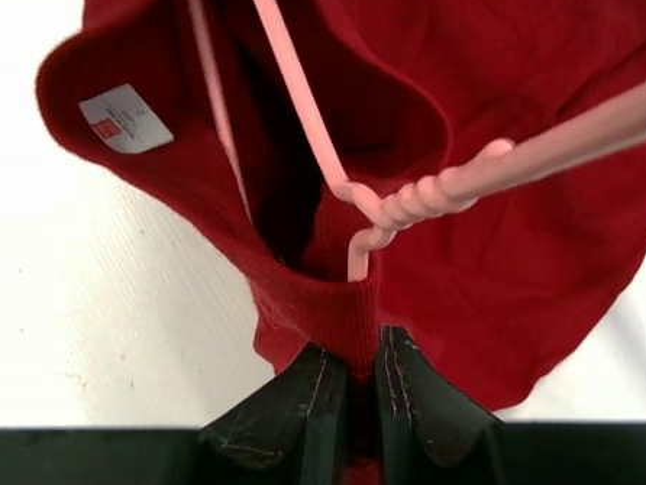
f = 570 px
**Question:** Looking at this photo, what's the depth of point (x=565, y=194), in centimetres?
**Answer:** 40.2 cm.

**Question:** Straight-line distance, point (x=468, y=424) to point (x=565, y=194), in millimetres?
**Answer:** 364 mm.

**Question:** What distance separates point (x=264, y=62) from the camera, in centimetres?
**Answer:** 19.9 cm.

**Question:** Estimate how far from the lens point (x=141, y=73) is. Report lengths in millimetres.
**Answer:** 192 mm.

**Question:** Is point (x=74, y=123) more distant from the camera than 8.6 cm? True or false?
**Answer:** True.

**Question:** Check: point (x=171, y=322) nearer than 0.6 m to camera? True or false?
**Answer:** True.

